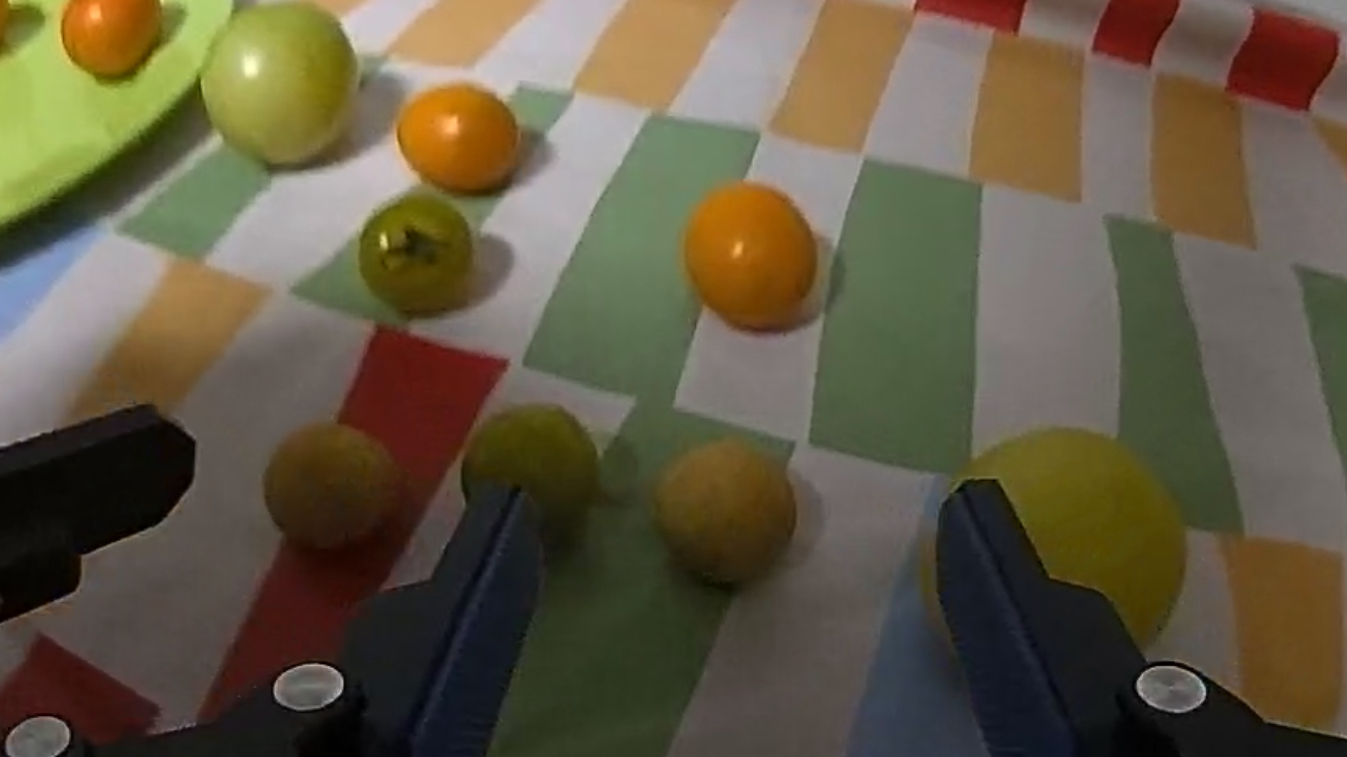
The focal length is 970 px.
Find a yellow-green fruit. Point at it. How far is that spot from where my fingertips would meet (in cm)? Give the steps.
Where the fingertips would meet: pixel (744, 507), depth ~ 12.9 cm
Yellow-green fruit: pixel (726, 496), depth ~ 17.8 cm
Ahead = object depth - fingertip depth = 17.8 - 12.9 = 4.9 cm
Right of the fingertips ~ -0.3 cm
Down from the fingertips ~ 1.1 cm
Total distance = sqrt(ahead**2 + right**2 + down**2) = sqrt(4.9**2 + (-0.3)**2 + 1.1**2) = 5.0 cm
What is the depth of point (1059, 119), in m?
0.328
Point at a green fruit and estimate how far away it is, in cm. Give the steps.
Pixel: (544, 453)
Opposite edges: (476, 433), (598, 496)
Span in pixels = sqrt((598 - 476)**2 + (496 - 433)**2) = 137 px
True span ~ 2.7 cm
Distance = focal length * true span / span in pixels = 970 * 2.7 / 137 = 19.1 cm
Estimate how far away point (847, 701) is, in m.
0.167
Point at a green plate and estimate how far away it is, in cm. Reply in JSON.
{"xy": [38, 121], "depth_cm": 27.8}
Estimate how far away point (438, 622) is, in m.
0.087
